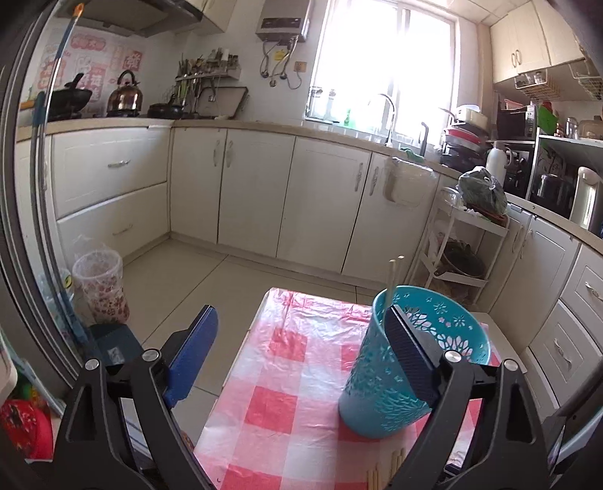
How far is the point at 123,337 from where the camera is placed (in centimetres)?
63.7

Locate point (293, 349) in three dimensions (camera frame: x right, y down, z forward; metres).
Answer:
(-0.010, 0.154, 0.318)

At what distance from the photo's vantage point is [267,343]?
0.32 m

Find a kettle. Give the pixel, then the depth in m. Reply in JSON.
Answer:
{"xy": [126, 94], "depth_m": 0.825}

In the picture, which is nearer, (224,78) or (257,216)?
(257,216)

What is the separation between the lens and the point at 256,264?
4.404ft

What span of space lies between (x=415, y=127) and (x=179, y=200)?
67.15 inches

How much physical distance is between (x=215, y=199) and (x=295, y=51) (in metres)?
1.24

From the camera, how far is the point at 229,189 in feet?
3.91

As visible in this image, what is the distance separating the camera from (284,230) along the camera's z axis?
123.3 cm

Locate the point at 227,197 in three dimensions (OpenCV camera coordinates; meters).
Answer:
(-0.393, -0.260, 1.212)

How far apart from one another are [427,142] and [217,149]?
4.756 ft

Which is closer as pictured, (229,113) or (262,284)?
(262,284)

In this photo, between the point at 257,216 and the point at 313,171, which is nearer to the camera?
the point at 313,171

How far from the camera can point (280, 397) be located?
24.1 centimetres

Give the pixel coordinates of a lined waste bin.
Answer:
(100, 286)

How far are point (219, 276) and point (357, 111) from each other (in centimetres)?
143.3

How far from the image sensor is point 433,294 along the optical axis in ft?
0.76

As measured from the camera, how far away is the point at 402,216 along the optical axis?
3.546 feet
